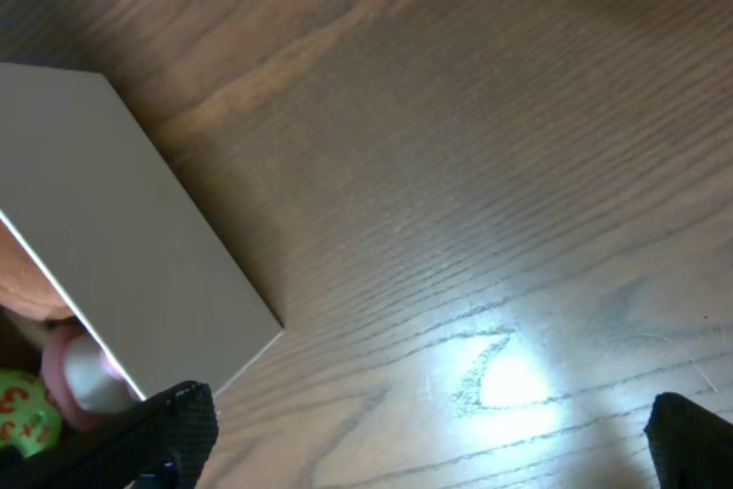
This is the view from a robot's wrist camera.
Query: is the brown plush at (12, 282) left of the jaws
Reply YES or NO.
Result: YES
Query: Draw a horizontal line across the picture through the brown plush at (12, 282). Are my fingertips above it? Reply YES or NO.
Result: NO
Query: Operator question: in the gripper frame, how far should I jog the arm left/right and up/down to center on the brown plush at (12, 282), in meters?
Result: 0.199 meters to the left, 0.032 meters down
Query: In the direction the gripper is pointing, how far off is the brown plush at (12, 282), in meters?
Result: 0.120 meters
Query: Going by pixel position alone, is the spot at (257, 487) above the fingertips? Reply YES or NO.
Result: NO
